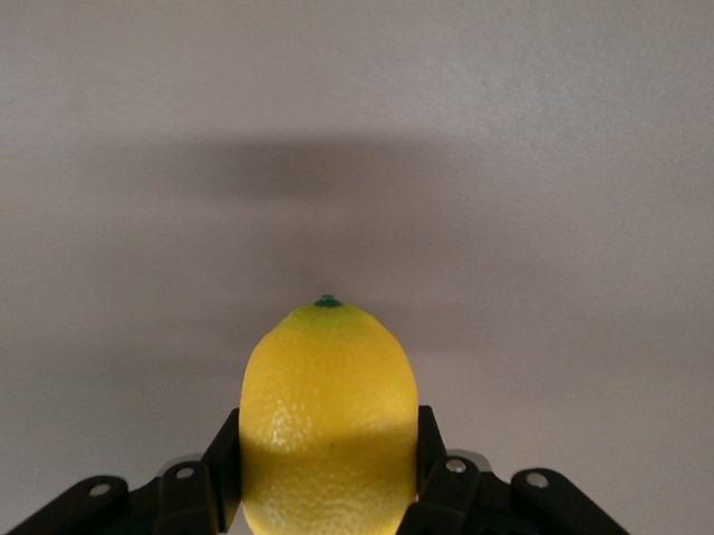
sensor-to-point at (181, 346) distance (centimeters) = 26
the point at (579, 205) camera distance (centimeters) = 21
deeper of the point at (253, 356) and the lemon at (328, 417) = point at (253, 356)
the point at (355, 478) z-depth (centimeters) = 12
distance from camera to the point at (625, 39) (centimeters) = 19
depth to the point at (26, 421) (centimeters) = 29
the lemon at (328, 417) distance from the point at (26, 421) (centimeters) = 28
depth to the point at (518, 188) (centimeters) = 21
